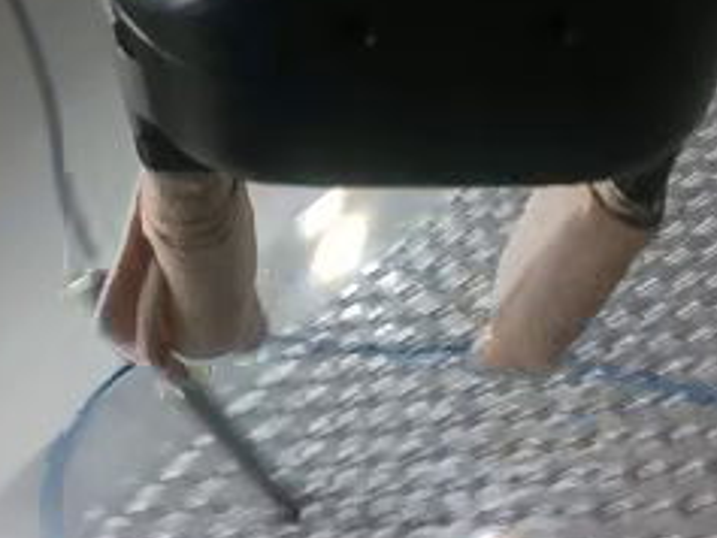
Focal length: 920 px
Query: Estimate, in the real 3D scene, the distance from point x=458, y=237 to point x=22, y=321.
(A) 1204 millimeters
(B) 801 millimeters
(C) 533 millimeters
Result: (A) 1204 millimeters
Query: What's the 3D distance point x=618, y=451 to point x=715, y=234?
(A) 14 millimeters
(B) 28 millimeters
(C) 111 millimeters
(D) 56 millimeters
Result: (C) 111 millimeters
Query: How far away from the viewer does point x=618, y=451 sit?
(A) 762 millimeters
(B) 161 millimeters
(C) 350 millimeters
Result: (C) 350 millimeters
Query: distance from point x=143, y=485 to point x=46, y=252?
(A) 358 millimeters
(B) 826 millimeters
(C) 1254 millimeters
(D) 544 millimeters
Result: (C) 1254 millimeters
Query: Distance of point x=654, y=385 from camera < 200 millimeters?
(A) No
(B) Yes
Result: (A) No
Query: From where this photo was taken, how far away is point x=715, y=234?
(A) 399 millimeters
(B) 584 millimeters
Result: (A) 399 millimeters
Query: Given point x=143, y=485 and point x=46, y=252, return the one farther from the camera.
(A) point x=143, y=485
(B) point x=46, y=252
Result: (B) point x=46, y=252
